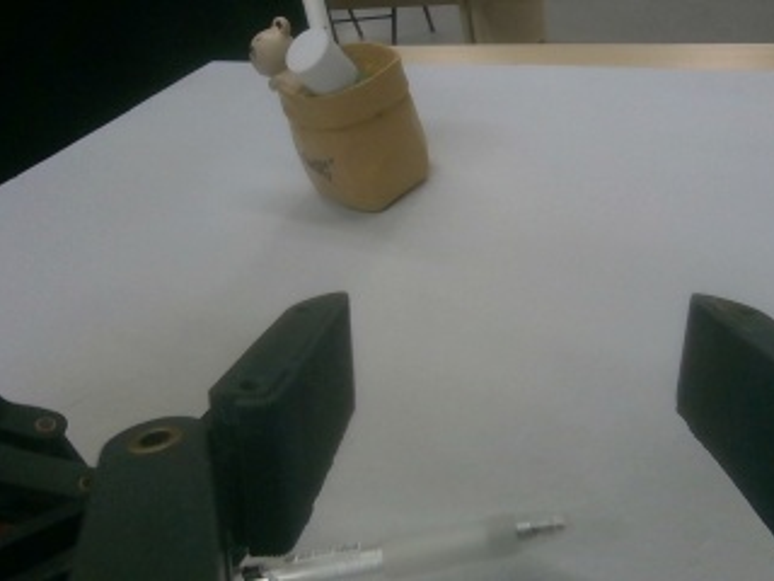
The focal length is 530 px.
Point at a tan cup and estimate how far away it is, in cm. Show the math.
Pixel: (356, 129)
Opposite edges: (298, 149), (413, 112)
Apparent size = sqrt((413 - 298)^2 + (149 - 112)^2) = 121 px
Actual size ≈ 7.1 cm
Depth = focal length * actual size / apparent size = 530 * 7.1 / 121 = 31.1 cm
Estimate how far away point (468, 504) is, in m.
0.182
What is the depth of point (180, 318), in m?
0.286
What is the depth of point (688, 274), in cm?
23.9
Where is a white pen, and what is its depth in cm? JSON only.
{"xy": [489, 538], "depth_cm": 16.7}
